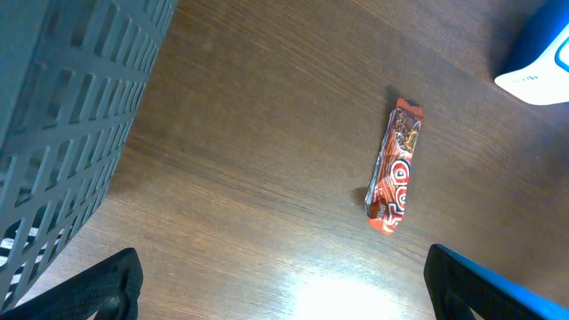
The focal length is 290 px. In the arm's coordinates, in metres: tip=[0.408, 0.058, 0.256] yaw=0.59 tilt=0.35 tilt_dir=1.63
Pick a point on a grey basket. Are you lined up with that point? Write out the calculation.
Grey basket: at (80, 48)
Going straight down, the gripper lands at: (245, 154)
Gap right in the image ~ -0.081 m
Gap up in the image ~ 0.076 m
Image right, in the arm's axes = (cos(yaw), sin(yaw)) = (cos(0.59), sin(0.59)) = (0.831, 0.556)
Image up, in the arm's axes = (-sin(yaw), cos(yaw)) = (-0.556, 0.831)
Move = gap right * image right + gap up * image up = -0.081 * (0.831, 0.556) + 0.076 * (-0.556, 0.831) = (-0.110, 0.018) m
Goal = tip + move = (0.408, 0.058) + (-0.110, 0.018) = (0.298, 0.076) m
Distance to move = sqrt((-0.110)**2 + 0.018**2) = 0.111 m
Lined up (within 0.02 m)? 0.111 >= 0.02, so no
